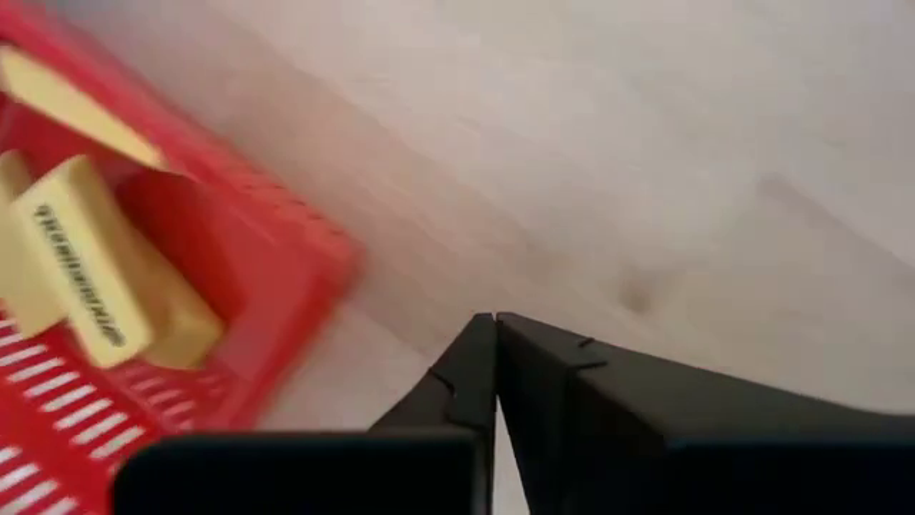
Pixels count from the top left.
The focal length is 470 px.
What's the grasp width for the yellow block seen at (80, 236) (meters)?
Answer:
0.025 meters
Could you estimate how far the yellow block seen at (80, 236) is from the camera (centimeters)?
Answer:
12.4 centimeters
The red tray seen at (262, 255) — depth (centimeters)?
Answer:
13.6 centimeters
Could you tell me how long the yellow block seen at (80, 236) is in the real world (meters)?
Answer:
0.055 meters
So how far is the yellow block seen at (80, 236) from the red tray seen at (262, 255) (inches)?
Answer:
1.8 inches
